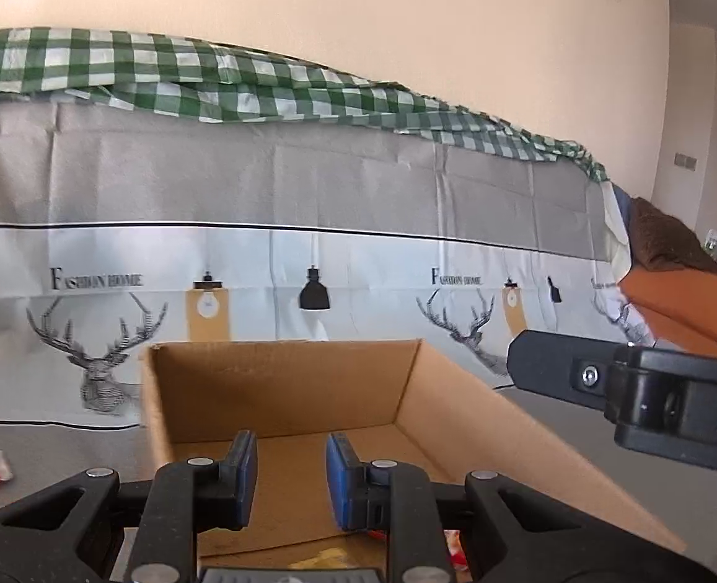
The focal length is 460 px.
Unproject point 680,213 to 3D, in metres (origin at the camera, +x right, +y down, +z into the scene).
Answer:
(1.809, -0.469, 2.087)

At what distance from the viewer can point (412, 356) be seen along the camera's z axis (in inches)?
18.54

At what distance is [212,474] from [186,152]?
1.877ft

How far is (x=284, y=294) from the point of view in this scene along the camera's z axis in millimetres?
667

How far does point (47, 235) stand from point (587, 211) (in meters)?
1.257

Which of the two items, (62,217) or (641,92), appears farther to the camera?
(641,92)

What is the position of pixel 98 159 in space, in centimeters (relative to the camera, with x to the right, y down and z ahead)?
(-32.8, -17.9, 51.1)

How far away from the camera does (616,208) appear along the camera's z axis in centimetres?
127.9

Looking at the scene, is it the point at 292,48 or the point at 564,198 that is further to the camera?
the point at 564,198

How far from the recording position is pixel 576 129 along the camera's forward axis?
51.33 inches

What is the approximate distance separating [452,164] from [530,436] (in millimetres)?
625

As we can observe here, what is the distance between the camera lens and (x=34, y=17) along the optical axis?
1.669ft

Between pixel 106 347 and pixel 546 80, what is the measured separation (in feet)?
4.247

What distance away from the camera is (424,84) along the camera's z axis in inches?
36.79

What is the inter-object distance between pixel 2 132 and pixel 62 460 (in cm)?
41.6

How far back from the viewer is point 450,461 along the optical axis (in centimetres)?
42.0

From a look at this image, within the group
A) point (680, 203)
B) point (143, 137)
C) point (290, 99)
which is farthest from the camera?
point (680, 203)

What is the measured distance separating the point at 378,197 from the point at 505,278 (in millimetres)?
340

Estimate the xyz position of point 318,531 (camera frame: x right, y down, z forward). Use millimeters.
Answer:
(-26, 183, 320)

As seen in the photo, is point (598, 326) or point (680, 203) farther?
point (680, 203)

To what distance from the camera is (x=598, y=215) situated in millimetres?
1223

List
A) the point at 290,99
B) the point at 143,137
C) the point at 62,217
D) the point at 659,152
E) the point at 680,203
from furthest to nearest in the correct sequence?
the point at 680,203
the point at 659,152
the point at 290,99
the point at 143,137
the point at 62,217

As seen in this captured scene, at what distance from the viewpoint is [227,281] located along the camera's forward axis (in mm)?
622
